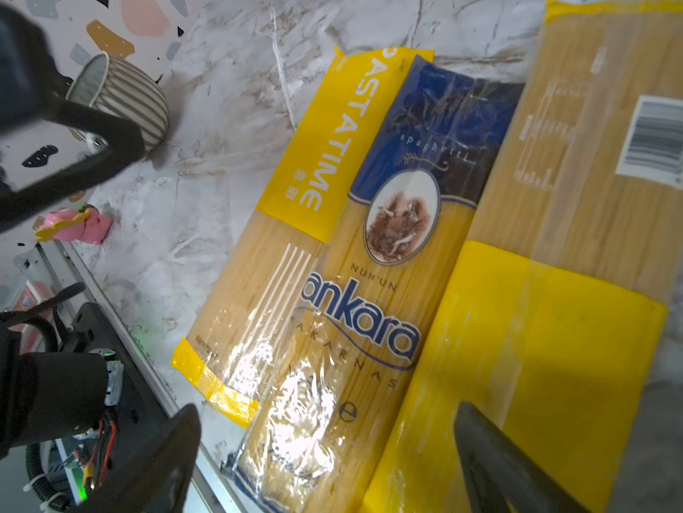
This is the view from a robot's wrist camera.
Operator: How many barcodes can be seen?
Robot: One barcode can be seen.
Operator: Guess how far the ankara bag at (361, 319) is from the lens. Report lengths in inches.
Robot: 6.2
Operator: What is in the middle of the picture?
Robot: It is a clear and dark blue pack of Ankara spaghetti.
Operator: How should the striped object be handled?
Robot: Grip it gently by its sides, as it may be breakable and could roll.
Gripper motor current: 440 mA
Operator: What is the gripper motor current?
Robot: The gripper motor current is 440 mA.
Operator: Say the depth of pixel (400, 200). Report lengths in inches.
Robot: 6.5
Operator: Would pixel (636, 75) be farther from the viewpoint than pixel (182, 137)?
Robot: no
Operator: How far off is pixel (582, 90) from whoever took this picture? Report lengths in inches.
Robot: 5.7
